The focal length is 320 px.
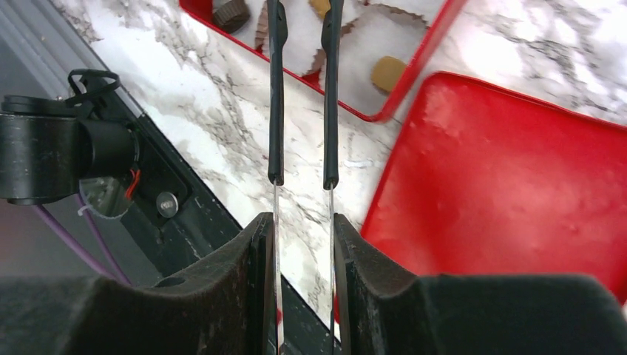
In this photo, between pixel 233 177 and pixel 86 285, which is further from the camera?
pixel 233 177

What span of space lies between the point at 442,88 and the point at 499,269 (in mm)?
159

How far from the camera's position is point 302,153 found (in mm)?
312

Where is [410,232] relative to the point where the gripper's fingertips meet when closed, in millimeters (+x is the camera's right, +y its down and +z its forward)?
(90, 29, 137)

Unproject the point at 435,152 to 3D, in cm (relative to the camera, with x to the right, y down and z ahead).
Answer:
(10.2, -2.3, 27.1)

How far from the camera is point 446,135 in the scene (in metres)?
0.27

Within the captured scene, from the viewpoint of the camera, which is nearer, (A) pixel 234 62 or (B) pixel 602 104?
(B) pixel 602 104

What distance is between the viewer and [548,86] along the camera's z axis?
0.24 meters

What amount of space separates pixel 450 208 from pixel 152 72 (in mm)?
341

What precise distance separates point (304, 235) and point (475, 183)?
0.16 metres

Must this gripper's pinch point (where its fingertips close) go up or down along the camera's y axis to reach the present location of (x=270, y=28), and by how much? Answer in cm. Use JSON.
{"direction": "up", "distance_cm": 9.2}

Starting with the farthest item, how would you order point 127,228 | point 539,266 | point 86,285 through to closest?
point 127,228, point 539,266, point 86,285

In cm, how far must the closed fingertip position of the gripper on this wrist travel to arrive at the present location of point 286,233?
18.4

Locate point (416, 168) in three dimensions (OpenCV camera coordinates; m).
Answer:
(0.088, -0.009, 0.278)

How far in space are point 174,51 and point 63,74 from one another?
6.79 inches

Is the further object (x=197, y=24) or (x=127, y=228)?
(x=127, y=228)

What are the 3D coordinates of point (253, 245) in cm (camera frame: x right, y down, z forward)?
(-1.9, 2.1, 10.1)

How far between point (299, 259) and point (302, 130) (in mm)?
130

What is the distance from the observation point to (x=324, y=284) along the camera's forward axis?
12.67 inches

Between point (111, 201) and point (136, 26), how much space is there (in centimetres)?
20.9

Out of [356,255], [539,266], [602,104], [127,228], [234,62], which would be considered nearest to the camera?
[356,255]

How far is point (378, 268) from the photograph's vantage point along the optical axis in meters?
0.08

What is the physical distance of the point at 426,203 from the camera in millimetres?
279

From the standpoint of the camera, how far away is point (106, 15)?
36.7 cm

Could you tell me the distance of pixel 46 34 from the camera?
39.9 centimetres

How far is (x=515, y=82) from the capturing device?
9.80 inches

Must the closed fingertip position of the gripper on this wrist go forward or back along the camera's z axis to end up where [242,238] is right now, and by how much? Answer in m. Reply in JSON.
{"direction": "back", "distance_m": 0.041}
